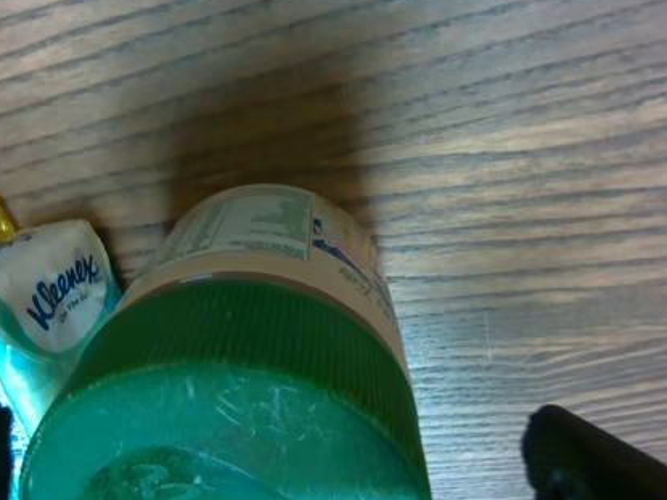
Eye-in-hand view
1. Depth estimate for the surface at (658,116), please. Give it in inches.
5.6in
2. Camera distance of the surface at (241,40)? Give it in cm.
13.1cm
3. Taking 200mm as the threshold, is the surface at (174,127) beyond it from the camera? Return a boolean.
false
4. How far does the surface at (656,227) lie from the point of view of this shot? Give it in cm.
15.4cm
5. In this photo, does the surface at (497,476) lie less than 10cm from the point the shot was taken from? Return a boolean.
false
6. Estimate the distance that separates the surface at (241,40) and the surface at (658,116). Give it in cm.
11.0cm
